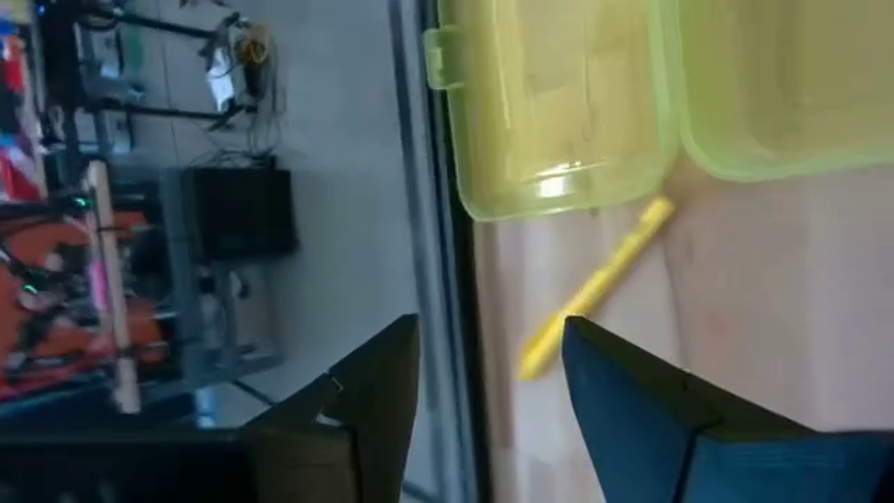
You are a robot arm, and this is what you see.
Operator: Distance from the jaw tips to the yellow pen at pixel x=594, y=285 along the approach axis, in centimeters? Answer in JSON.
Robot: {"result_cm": 12.6}
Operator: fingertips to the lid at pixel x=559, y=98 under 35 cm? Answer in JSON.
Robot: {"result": true}
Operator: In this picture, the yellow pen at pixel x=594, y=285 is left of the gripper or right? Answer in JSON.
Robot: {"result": "right"}
